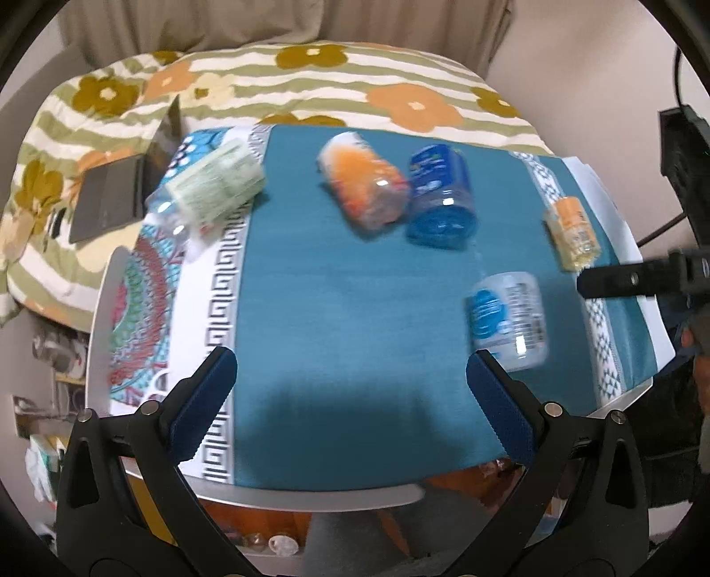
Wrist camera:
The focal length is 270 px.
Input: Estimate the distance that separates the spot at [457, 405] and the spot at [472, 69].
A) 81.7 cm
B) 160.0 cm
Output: B) 160.0 cm
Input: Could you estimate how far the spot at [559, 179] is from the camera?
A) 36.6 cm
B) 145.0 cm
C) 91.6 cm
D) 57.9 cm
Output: A) 36.6 cm
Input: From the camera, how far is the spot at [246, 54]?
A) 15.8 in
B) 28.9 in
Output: B) 28.9 in
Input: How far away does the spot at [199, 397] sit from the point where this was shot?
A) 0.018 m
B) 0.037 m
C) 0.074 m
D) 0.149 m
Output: C) 0.074 m
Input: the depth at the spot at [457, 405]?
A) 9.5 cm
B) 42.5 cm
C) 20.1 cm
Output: C) 20.1 cm
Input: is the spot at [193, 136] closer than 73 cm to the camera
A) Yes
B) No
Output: A) Yes
